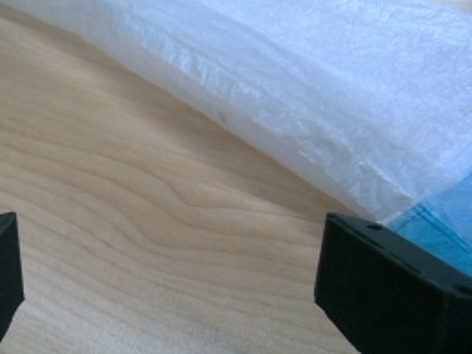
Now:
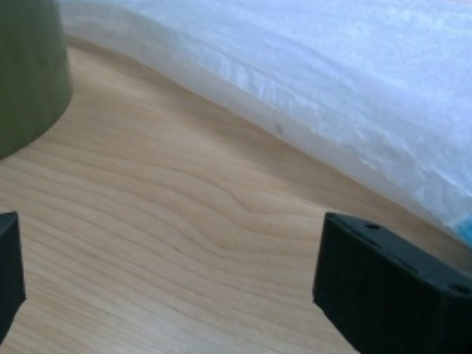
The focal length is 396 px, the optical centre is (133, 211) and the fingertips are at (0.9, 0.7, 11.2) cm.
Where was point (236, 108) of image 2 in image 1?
[180, 94]
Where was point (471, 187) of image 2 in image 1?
[404, 184]
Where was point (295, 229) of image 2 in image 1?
[233, 224]
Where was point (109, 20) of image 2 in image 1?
out of view
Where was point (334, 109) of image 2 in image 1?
[277, 98]
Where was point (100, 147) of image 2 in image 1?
[36, 132]
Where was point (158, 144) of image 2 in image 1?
[99, 130]
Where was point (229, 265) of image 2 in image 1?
[163, 263]
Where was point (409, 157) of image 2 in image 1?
[347, 150]
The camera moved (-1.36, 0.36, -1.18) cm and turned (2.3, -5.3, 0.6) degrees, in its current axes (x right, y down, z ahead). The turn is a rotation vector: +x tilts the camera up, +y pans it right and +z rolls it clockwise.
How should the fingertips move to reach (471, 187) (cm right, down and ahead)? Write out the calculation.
Same point in image 1: (404, 184)
Lens distortion: small, but the shift is too small to rely on once the turn is undone
Depth by eye ~ 13.9 cm
Right of the camera = (x - centre x) * depth / focal length = (471 - 133) * 13.9 / 396 = 11.9 cm
Down from the camera = (y - centre y) * depth / focal length = (187 - 211) * 13.9 / 396 = -0.8 cm
Offset = (right, down, depth) - fingertips = (11.9, -0.8, 13.9) - (0.9, 0.7, 11.2) = (11.0, -1.5, 2.7) cm
Between the fingers? no
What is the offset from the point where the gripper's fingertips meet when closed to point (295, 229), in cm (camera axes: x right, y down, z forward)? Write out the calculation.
Same point in image 1: (233, 224)
Lens distortion: small
With the camera's turn undone = (233, 224) rotated by (-2.3, 5.3, -0.6) degrees = (273, 239)
Shift in x = 273 - 295 = -22 px
Pixels from centre = 273 - 133 = 140 px
Depth = (focal length * move right - pixels from centre * move ahead) / shift = (396 * (-1.36) - 140 * (-1.18)) / (-22) = (-538.56 - (-165.2)) / (-22) = -373.36 / (-22) = 17.0 cm
Right of the camera = (x - centre x) * depth / focal length = (295 - 133) * 17.0 / 396 = 7.0 cm
Down from the camera = (y - centre y) * depth / focal length = (229 - 211) * 17.0 / 396 = 0.8 cm
Offset = (right, down, depth) - fingertips = (7.0, 0.8, 17.0) - (0.9, 0.7, 11.2) = (6.1, 0.1, 5.8) cm
Between the fingers? no
